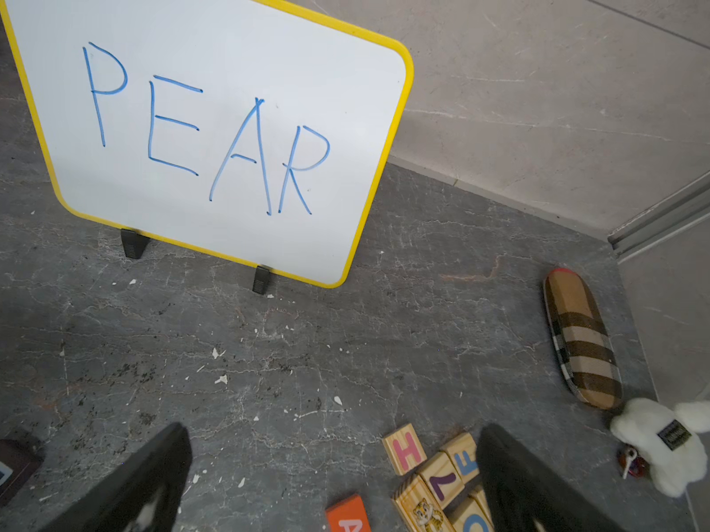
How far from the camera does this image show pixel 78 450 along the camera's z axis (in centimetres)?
22.4

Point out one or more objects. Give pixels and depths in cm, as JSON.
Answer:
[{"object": "whiteboard", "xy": [205, 138], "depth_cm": 24.4}, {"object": "block", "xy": [347, 513], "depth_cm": 24.1}]

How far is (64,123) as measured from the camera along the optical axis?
24.1 cm

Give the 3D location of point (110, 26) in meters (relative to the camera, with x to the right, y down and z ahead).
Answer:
(-0.176, -0.161, 0.205)

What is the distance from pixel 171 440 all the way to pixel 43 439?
0.823 ft

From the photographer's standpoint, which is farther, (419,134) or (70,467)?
(419,134)

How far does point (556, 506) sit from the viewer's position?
65 millimetres

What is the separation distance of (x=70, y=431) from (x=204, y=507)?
4.83 inches

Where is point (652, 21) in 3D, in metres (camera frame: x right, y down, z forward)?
(0.312, -0.239, 0.331)

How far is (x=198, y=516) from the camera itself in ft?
0.739

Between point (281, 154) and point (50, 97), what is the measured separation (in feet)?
0.632

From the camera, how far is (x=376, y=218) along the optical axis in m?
0.412

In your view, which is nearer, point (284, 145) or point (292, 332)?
point (284, 145)

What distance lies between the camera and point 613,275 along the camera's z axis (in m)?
0.480

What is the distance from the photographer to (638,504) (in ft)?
1.059

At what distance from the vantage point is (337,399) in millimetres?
292

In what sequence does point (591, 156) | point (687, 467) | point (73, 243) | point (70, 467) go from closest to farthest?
point (70, 467), point (73, 243), point (687, 467), point (591, 156)

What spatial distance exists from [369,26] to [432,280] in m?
0.305
